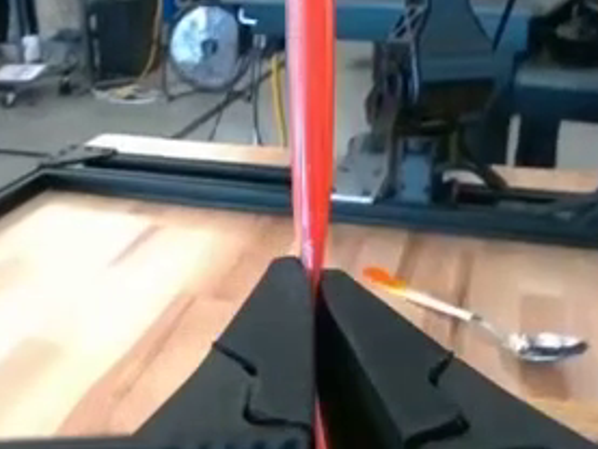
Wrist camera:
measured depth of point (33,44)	474.1 cm
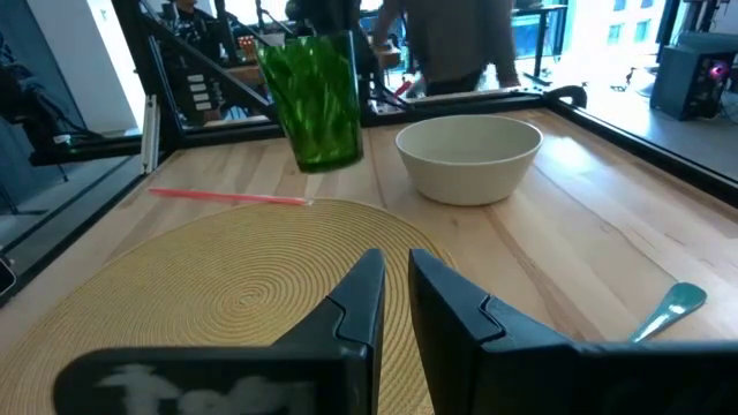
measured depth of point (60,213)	257.0 cm
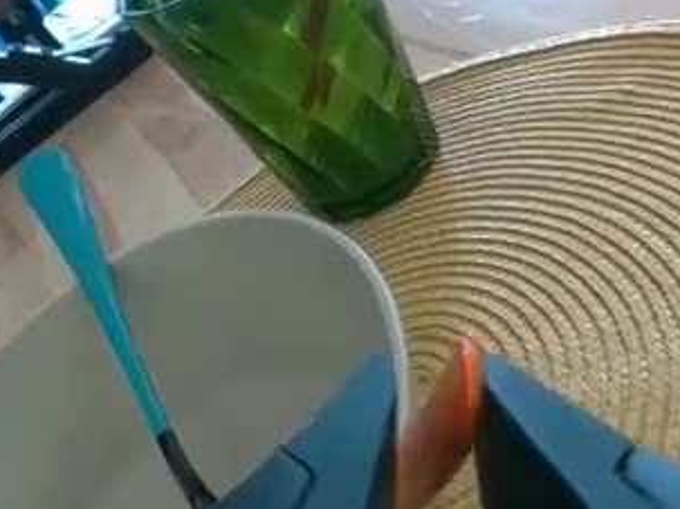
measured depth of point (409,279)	26.2 cm
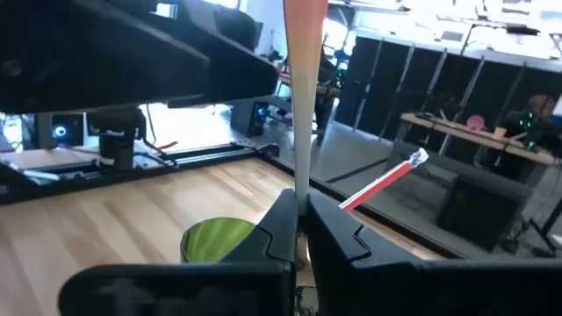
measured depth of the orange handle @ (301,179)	9.9 cm
